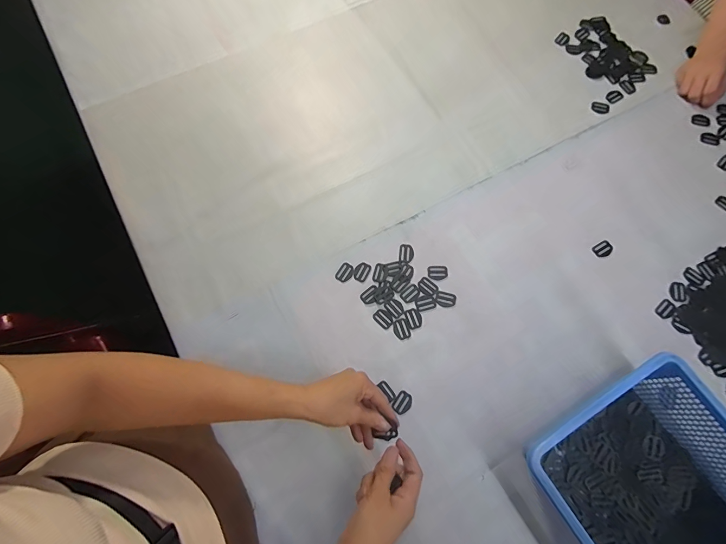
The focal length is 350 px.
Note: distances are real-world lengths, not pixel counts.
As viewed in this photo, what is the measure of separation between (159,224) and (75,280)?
33.6 cm

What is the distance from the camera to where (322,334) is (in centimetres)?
55.7

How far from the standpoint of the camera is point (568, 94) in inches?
26.20

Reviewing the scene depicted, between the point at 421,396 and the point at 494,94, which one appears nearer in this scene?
the point at 421,396

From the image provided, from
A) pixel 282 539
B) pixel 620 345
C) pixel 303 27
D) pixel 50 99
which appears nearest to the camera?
pixel 282 539

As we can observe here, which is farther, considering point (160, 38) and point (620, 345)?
point (160, 38)

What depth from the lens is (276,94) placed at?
0.677 meters

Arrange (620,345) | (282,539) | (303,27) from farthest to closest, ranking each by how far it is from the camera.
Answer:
(303,27) > (620,345) > (282,539)

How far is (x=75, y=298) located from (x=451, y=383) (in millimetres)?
798

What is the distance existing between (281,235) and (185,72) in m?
0.425

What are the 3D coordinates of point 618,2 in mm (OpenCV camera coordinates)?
(541, -570, 734)

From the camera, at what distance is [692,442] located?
457mm

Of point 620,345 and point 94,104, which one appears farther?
point 94,104

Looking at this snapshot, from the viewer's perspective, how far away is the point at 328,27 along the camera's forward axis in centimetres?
71.3

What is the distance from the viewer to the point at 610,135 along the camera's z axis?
63.1 cm

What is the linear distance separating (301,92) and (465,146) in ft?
1.095

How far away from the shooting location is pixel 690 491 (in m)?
0.462

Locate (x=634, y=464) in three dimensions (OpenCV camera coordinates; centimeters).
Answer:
(37.5, 26.6, 47.9)

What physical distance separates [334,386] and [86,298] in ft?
2.254

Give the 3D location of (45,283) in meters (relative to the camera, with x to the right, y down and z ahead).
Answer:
(-0.659, 0.025, 0.720)

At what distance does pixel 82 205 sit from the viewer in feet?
2.392

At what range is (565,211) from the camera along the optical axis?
0.597m

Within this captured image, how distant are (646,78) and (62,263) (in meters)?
1.232
